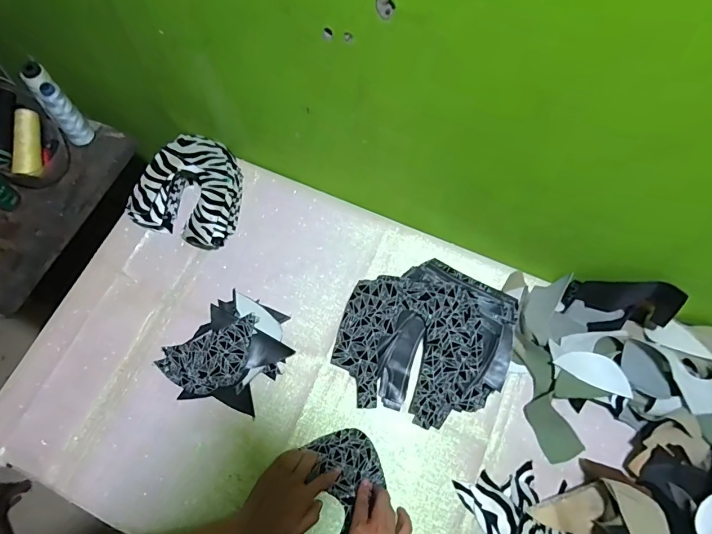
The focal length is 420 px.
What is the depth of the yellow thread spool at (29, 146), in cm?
72.0
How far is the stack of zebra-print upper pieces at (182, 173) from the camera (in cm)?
70.7
